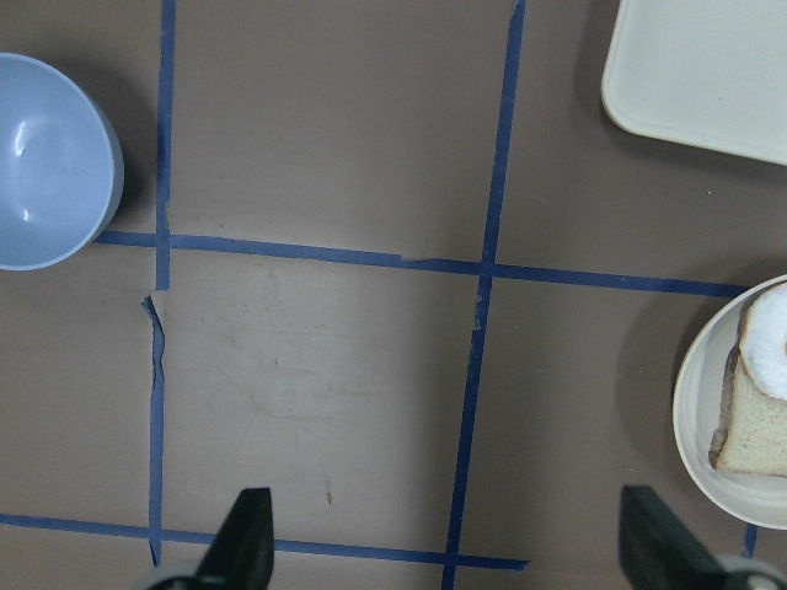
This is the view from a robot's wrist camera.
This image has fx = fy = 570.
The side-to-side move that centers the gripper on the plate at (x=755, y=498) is 263 millimeters to the right.
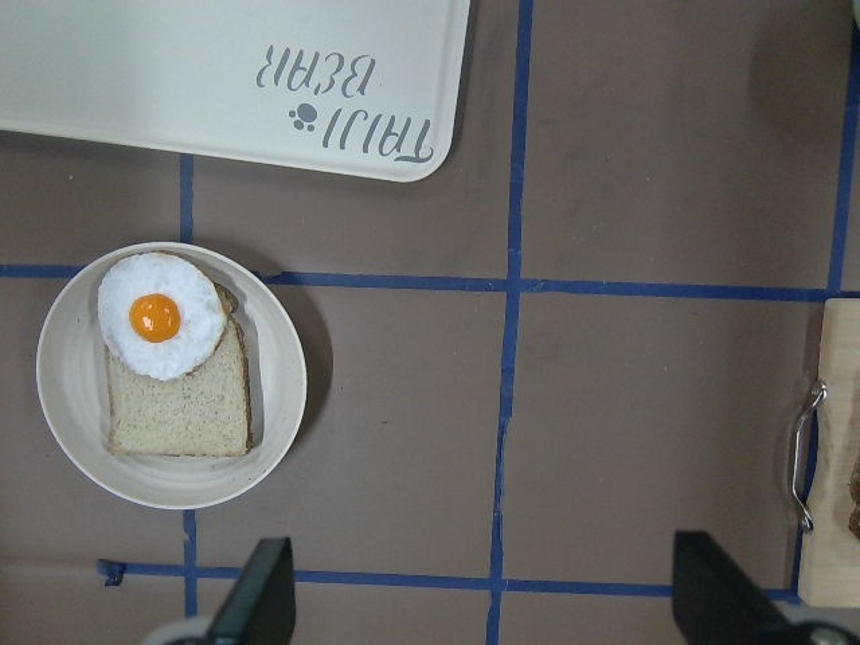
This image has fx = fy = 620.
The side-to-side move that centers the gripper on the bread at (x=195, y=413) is 189 millimeters to the left.
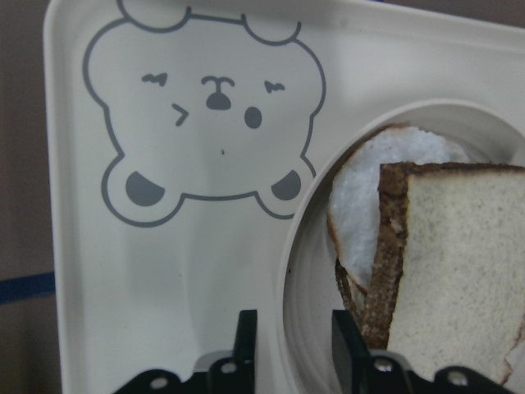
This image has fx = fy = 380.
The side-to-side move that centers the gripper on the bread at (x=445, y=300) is 77 millimeters to the right.
